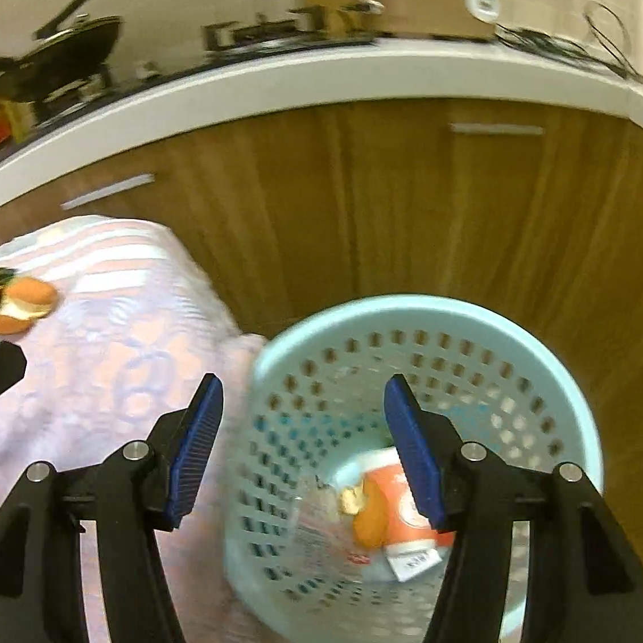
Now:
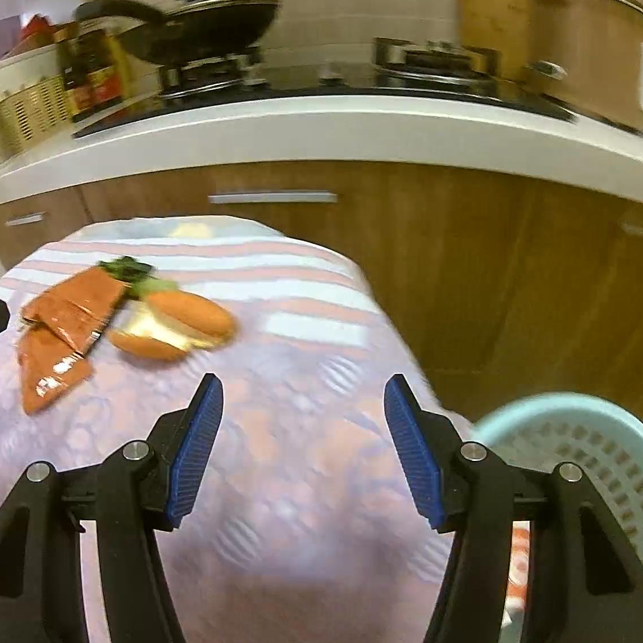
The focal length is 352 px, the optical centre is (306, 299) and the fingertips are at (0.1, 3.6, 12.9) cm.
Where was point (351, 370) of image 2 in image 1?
[129, 304]
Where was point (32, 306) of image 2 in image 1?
out of view
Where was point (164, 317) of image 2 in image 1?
[18, 302]
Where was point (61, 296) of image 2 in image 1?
out of view
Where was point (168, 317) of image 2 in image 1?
[19, 301]
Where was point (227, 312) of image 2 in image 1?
[52, 285]
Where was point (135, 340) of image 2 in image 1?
out of view
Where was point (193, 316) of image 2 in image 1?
[30, 294]
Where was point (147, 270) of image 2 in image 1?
[12, 273]
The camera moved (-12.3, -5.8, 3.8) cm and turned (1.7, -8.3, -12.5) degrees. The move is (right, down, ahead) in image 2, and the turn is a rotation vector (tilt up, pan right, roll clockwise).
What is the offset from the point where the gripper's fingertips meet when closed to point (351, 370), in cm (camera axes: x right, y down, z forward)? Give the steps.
Same point in image 1: (129, 304)
Lens distortion: too large to triangulate
Estimated depth ≈ 21.6 cm
Right of the camera = (x − centre x) × depth / focal length = (351 − 306) × 21.6 / 352 = 2.8 cm
Down from the camera = (y − centre y) × depth / focal length = (370 − 299) × 21.6 / 352 = 4.4 cm
Offset = (right, down, depth) − fingertips = (2.8, 4.4, 21.6) − (0.1, 3.6, 12.9) = (2.7, 0.8, 8.7) cm
If I closed now, would that point be between the fingertips? no
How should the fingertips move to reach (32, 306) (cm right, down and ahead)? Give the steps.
Same point in image 1: out of view, so can't triangulate
Estimated depth ≈ 23.9 cm
Right of the camera ≈ -24.1 cm
Down from the camera ≈ 0.7 cm
Offset = (right, down, depth) − fingertips = (-24.1, 0.7, 23.9) − (0.1, 3.6, 12.9) = (-24.2, -2.9, 11.0) cm
If I closed now, would that point be between the fingertips? no
